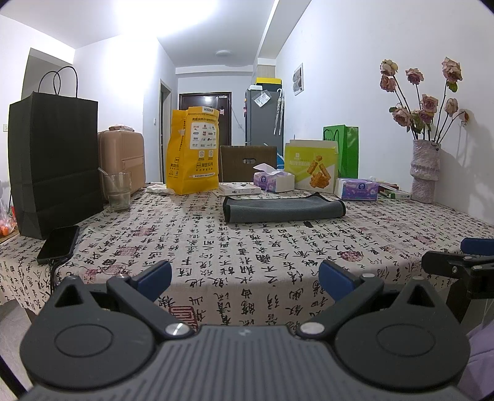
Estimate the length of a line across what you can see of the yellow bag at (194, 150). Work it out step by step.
True size ≈ 18.7 cm
Opposite edges: (167, 150), (218, 150)
Apparent size = 218 - 167 = 51 px
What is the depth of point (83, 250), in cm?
32.9
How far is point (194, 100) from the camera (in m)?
4.64
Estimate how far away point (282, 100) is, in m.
3.19
